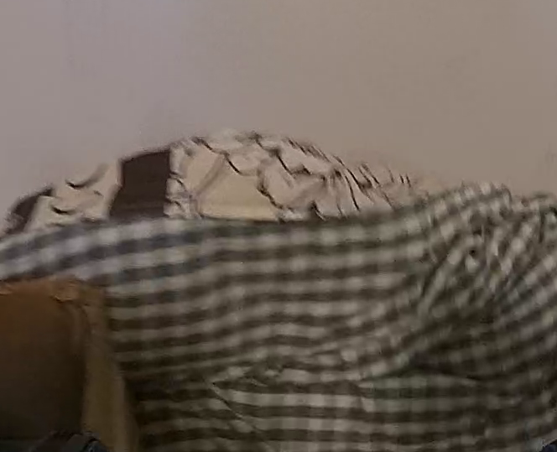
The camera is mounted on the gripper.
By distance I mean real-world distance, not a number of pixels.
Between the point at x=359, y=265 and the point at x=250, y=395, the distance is twelve centimetres.
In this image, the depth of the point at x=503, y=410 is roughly thirty-four centimetres.
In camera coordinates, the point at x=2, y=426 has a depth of thirty centimetres.
